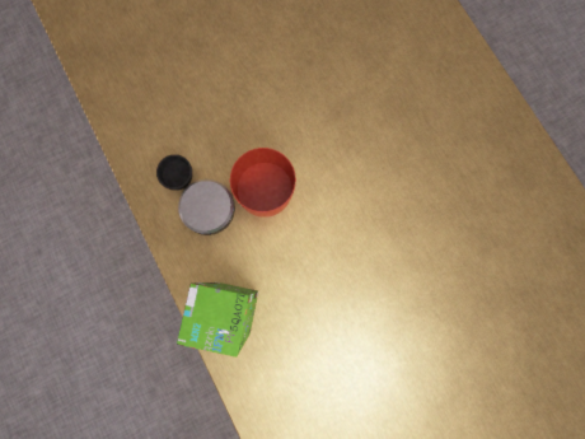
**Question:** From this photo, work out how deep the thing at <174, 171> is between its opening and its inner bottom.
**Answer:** 0.019m

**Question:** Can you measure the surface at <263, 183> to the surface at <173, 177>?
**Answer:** 0.146m

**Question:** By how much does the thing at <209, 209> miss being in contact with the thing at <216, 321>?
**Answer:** 0.073m

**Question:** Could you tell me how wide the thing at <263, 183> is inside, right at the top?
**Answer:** 0.093m

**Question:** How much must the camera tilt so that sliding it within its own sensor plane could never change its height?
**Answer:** 7 degrees

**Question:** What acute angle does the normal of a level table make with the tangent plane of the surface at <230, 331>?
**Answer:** 90 degrees

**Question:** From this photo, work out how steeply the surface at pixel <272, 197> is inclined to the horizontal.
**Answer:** 0 degrees

